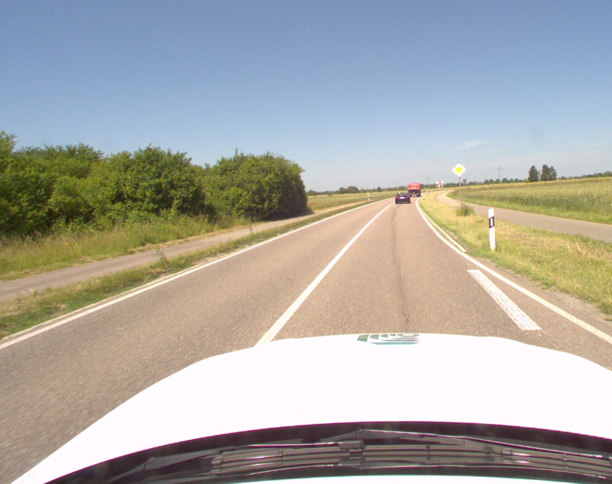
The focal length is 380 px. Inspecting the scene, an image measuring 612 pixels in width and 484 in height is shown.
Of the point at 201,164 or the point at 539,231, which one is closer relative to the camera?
the point at 539,231

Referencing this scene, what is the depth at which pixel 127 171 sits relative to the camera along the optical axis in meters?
24.8

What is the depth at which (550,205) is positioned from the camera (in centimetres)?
2070

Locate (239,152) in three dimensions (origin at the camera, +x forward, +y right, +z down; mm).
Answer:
(34200, -5464, -7723)

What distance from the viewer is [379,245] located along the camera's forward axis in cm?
1082

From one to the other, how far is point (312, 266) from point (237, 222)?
2148 centimetres

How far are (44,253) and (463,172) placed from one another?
1898 cm

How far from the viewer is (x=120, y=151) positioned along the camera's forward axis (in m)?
25.5

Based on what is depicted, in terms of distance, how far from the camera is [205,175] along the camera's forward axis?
3504 cm

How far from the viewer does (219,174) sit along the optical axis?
32.5 m

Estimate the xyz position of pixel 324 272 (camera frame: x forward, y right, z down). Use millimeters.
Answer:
(7525, 418, 557)

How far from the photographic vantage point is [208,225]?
25508mm

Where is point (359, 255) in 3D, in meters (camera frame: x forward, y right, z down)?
(9.31, 1.34, 0.31)

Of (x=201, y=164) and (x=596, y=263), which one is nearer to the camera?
(x=596, y=263)

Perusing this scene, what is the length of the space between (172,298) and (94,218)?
19.0 meters

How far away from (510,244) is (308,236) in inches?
273

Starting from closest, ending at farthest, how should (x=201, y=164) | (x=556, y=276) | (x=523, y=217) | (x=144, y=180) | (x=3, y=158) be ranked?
(x=556, y=276) < (x=523, y=217) < (x=3, y=158) < (x=144, y=180) < (x=201, y=164)

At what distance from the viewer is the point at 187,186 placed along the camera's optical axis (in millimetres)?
25586

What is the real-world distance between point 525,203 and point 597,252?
66.1 ft

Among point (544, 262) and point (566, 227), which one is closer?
point (544, 262)

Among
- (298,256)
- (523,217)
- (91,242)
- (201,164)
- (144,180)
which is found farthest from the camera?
(201,164)

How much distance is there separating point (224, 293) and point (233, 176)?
2697cm

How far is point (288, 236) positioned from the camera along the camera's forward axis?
47.2ft
